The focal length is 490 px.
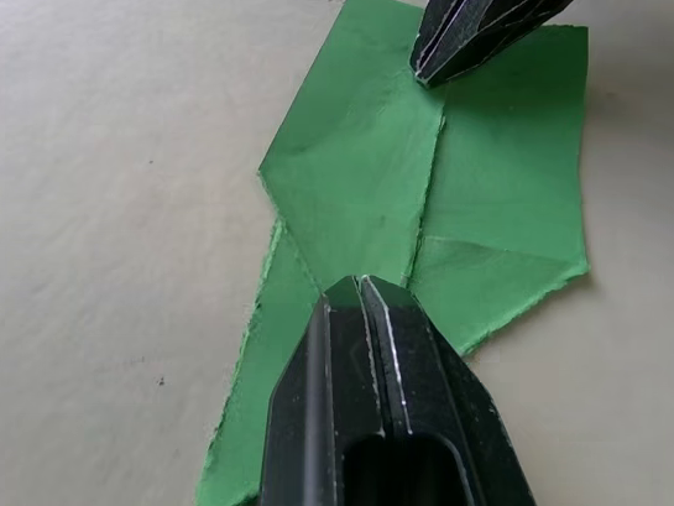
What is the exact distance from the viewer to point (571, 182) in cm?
12.9

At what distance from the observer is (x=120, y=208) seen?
114mm

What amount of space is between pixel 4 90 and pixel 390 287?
11.7 centimetres

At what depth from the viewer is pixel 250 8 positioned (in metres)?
0.15

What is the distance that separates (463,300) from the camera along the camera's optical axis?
108 millimetres

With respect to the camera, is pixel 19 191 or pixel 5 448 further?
pixel 19 191

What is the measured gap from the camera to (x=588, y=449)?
0.10 meters

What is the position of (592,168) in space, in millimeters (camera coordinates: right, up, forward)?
(68, 22, 131)

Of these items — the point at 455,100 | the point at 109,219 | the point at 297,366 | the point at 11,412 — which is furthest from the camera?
the point at 455,100

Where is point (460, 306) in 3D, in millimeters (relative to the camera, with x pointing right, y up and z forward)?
(27, -12, 107)

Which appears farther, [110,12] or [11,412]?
[110,12]

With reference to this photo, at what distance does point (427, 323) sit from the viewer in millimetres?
76

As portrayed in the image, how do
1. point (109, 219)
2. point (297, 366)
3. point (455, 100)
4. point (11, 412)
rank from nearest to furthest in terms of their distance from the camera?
point (297, 366) → point (11, 412) → point (109, 219) → point (455, 100)

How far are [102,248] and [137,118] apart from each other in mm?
39

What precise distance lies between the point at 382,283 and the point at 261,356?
0.03m

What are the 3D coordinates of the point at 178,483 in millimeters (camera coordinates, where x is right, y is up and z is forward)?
(-29, -42, 86)

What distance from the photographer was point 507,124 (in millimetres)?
136

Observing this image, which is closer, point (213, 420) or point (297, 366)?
point (297, 366)

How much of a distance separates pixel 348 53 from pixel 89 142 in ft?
0.25

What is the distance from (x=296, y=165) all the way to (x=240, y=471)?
0.07 metres

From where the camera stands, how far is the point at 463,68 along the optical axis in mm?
135

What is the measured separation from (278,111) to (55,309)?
74 mm

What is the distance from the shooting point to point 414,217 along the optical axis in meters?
0.12
